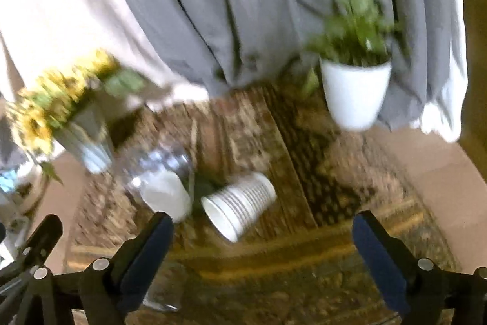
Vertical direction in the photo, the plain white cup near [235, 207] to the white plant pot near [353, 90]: up.
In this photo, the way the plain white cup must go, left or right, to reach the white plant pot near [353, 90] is right.
